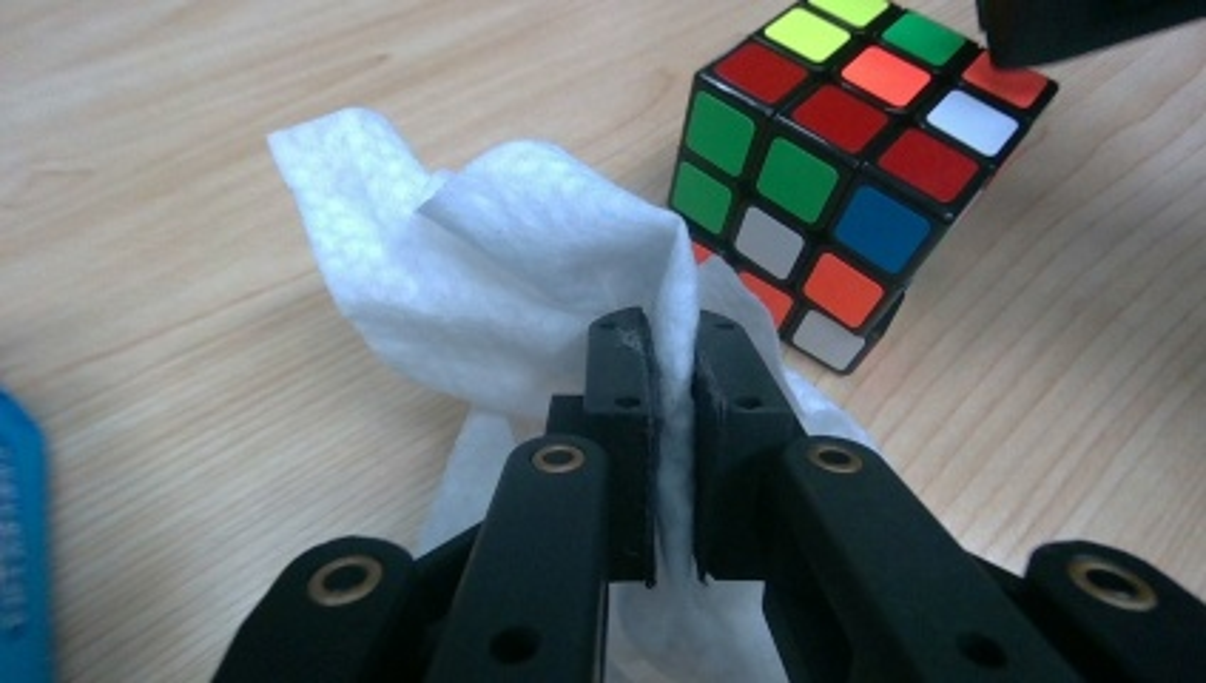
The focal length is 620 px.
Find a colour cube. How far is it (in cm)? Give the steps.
Position in the image: (860, 120)
Edge pixels: (711, 63), (945, 229)
Size in pixels = √((945 - 711)² + (229 - 63)²) = 287 px
Physical size ≈ 5.4 cm
Distance from the camera = focal length · physical size / size in pixels = 620 · 5.4 / 287 = 11.7 cm
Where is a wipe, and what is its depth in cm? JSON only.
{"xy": [479, 257], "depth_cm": 8.6}
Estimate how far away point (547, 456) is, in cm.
6.3
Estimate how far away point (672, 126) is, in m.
0.195
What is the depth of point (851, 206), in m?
0.115
